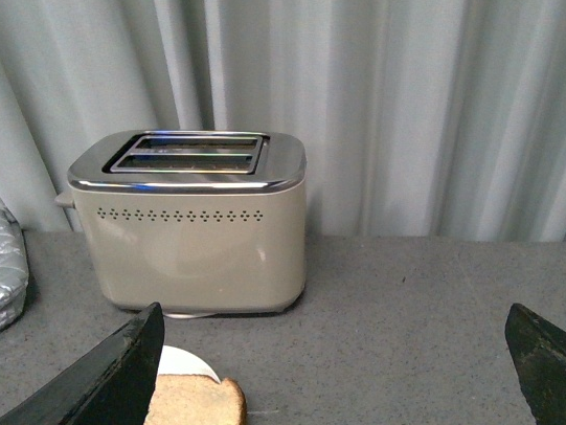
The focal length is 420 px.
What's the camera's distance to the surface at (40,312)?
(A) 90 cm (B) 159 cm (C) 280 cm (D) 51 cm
D
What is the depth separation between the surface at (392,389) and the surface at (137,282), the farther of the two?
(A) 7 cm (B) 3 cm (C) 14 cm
A
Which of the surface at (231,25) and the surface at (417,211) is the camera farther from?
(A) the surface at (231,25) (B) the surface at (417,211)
B
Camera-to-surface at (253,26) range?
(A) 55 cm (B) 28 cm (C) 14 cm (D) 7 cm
A
